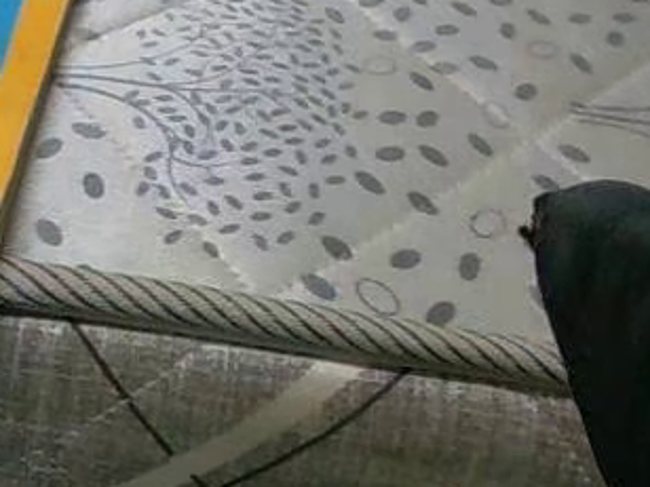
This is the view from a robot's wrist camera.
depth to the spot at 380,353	7.9 in
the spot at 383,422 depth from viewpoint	8.0 in
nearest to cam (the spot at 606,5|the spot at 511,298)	the spot at 511,298
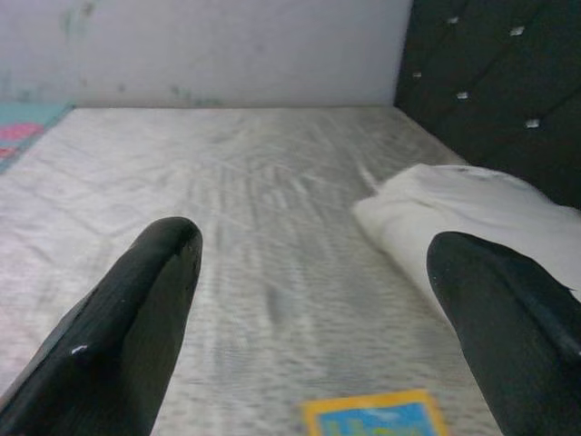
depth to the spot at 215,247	26.8 in
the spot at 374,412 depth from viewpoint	17.1 in
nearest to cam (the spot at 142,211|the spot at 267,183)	the spot at 142,211
